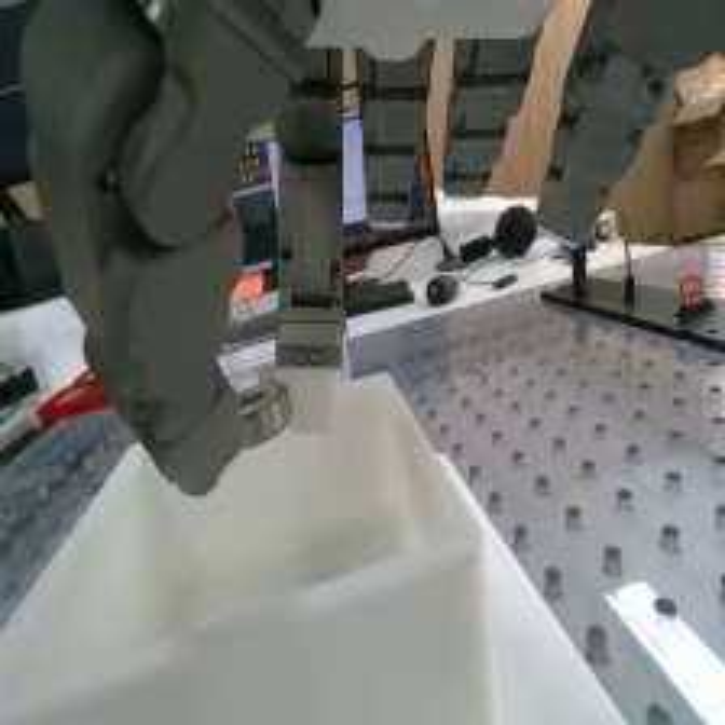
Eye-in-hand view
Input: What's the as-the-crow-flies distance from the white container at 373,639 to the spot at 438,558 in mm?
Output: 19 millimeters
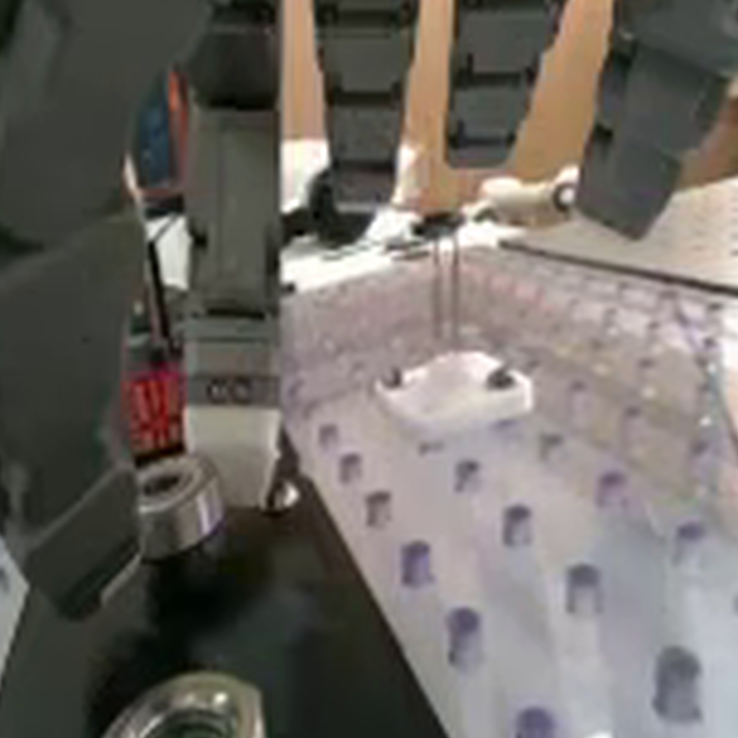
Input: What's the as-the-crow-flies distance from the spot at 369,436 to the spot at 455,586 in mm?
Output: 74 millimeters
